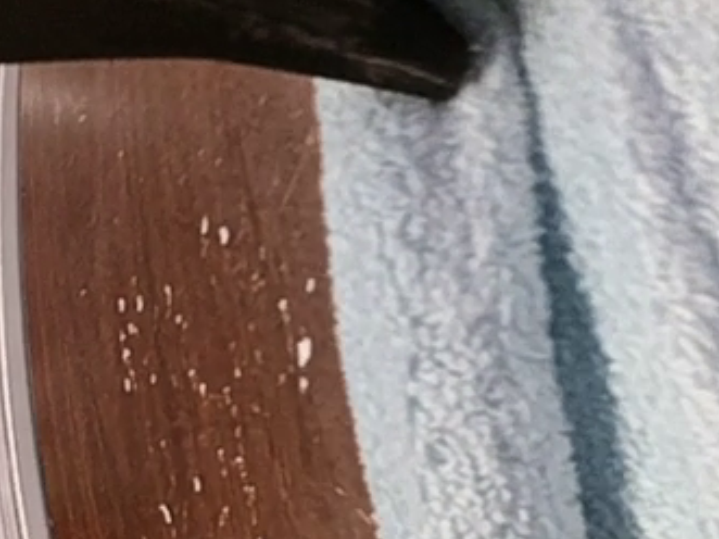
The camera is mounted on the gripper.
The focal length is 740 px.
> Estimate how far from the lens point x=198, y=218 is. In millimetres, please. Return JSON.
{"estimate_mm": 172}
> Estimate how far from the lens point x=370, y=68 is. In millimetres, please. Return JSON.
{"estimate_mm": 91}
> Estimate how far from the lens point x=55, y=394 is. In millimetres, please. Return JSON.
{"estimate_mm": 253}
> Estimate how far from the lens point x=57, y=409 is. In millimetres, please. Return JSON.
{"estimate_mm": 250}
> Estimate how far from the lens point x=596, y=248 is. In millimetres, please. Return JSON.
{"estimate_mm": 79}
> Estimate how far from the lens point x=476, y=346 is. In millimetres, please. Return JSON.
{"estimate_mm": 87}
